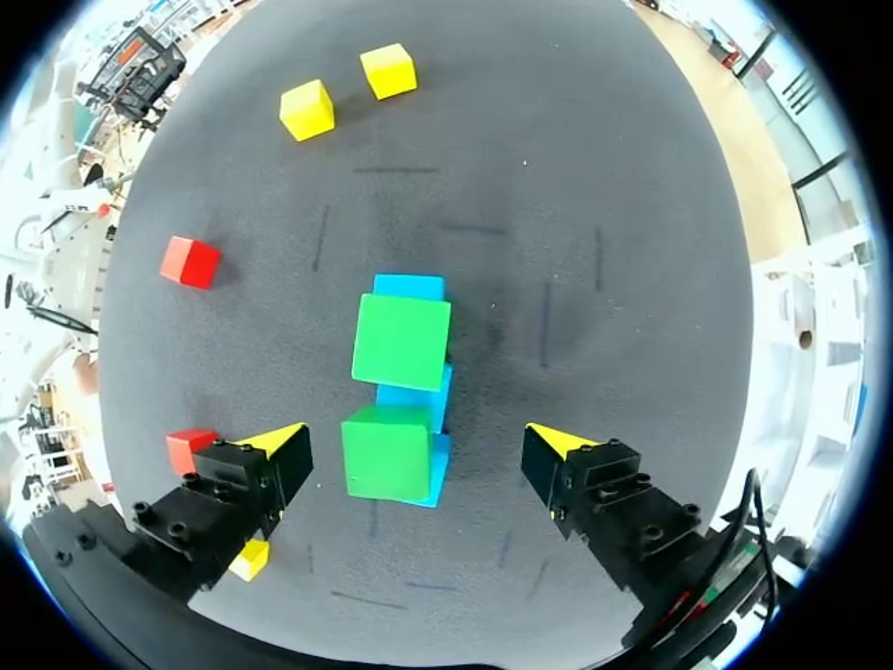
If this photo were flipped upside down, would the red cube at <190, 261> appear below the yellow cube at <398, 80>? No
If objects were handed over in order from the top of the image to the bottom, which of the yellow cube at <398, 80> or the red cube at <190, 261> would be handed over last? The red cube
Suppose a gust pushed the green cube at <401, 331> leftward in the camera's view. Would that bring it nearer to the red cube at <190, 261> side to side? Yes
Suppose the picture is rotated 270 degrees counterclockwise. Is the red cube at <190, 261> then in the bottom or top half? Top
